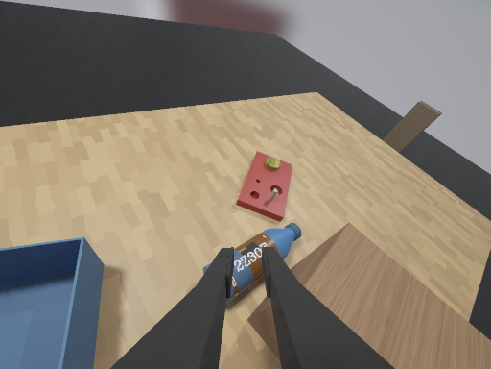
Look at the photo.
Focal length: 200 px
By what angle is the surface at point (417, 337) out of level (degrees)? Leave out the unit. 0
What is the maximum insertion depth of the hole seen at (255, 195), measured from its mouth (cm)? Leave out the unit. 1.2
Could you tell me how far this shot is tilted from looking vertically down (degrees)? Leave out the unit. 43
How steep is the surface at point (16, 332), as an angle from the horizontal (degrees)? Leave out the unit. 0
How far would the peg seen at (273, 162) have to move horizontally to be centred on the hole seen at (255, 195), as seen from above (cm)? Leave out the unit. 10.9
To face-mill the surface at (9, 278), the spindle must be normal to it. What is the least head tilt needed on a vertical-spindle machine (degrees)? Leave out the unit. 88
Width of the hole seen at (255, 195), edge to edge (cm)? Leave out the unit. 2.0
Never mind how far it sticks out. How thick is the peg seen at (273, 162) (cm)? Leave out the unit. 3.6
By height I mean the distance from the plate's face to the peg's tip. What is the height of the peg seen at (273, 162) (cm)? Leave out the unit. 1.0
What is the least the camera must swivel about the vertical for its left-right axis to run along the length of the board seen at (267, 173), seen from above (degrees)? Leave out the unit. 74
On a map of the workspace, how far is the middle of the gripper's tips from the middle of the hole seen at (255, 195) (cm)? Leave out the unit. 20.9
